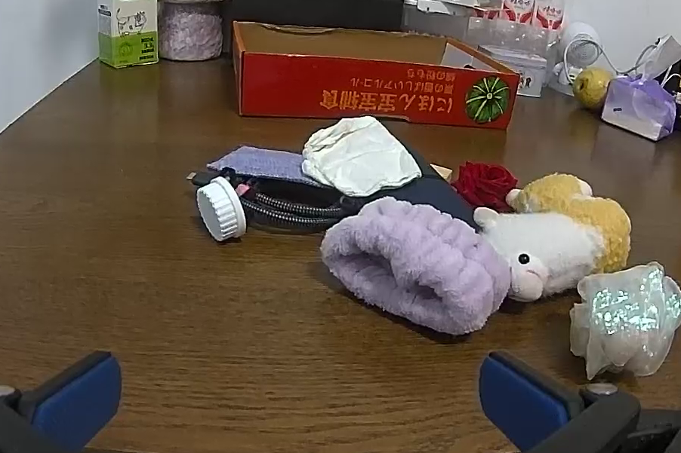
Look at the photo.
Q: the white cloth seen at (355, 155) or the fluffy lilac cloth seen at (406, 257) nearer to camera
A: Going with the fluffy lilac cloth.
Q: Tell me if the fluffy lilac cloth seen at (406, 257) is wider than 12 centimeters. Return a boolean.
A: False
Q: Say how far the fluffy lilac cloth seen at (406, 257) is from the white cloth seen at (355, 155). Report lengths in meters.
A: Approximately 0.145 meters.
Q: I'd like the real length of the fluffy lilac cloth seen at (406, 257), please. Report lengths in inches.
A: Approximately 3.8 inches.
